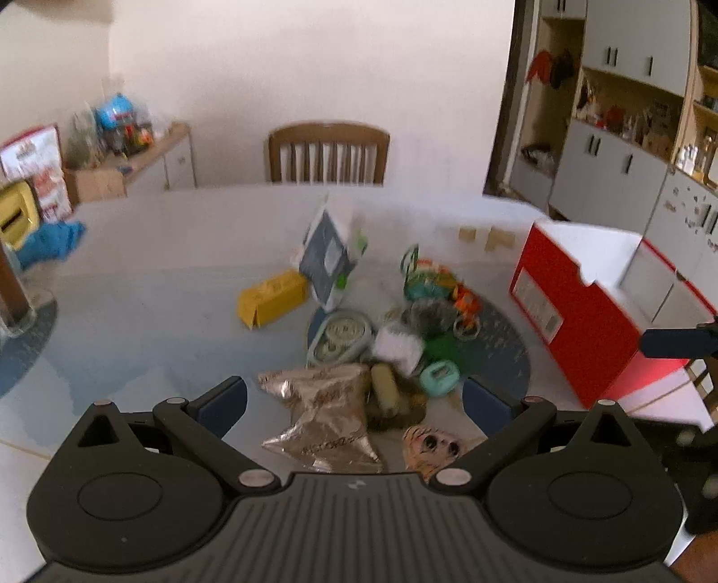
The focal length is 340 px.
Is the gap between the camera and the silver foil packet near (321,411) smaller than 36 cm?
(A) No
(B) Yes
B
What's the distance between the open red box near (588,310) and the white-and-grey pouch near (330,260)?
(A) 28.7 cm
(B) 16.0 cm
A
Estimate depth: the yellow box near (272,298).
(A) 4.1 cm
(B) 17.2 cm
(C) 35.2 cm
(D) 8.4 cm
C
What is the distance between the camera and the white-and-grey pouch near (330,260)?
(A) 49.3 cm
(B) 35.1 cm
B
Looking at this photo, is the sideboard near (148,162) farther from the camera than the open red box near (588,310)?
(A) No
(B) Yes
B
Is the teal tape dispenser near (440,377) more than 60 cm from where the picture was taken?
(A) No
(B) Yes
A
